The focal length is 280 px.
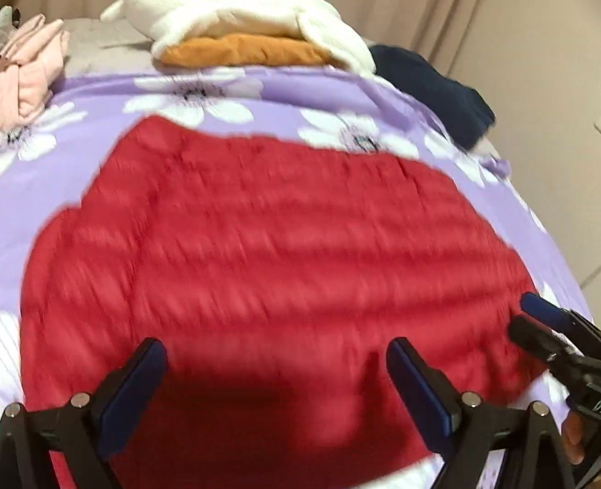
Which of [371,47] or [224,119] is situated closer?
[224,119]

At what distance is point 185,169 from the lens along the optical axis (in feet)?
0.611

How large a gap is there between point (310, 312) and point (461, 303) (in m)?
0.122

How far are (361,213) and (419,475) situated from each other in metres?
0.198

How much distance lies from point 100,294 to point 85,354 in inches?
1.23

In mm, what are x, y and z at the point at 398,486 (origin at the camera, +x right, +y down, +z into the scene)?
(71, 159, 127)

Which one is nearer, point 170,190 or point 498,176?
point 170,190

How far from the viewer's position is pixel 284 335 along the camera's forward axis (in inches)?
5.13

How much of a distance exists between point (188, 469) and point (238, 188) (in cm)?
16.9

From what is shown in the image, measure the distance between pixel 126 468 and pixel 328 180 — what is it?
23.0 centimetres

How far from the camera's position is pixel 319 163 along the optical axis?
0.746 ft

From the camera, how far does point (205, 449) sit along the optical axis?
0.096m

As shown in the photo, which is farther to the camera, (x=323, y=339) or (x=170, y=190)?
(x=170, y=190)

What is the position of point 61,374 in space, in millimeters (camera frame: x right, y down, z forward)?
(-106, 57, 81)

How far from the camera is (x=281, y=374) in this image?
0.121 meters

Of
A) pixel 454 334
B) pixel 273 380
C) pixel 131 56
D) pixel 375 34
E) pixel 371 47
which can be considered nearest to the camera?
pixel 273 380

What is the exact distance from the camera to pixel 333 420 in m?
0.120

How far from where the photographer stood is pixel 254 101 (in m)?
0.430

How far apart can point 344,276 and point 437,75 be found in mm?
600

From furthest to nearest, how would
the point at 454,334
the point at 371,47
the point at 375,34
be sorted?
the point at 375,34
the point at 371,47
the point at 454,334

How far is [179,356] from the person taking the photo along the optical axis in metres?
0.111

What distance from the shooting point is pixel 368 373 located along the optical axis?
0.133 meters

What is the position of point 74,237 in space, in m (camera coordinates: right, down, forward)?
(-0.129, -0.007, 0.123)
